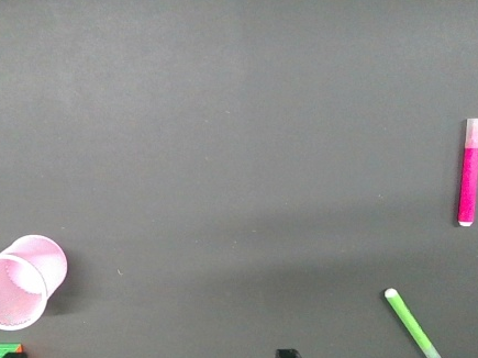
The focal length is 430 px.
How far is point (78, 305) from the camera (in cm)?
57.8
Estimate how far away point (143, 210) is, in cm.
54.6
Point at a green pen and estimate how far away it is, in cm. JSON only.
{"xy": [392, 295], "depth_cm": 55.0}
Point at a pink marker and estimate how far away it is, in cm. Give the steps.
Position in the image: (470, 160)
Opposite edges: (465, 226), (475, 118)
Size in pixels = √((475 − 465)² + (226 − 118)²) = 108 px
Real size ≈ 13.1 cm
Distance = focal length × real size ÷ size in pixels = 430 × 13.1 ÷ 108 = 52.2 cm
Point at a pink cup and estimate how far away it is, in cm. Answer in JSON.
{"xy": [12, 283], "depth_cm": 55.3}
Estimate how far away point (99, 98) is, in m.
0.52
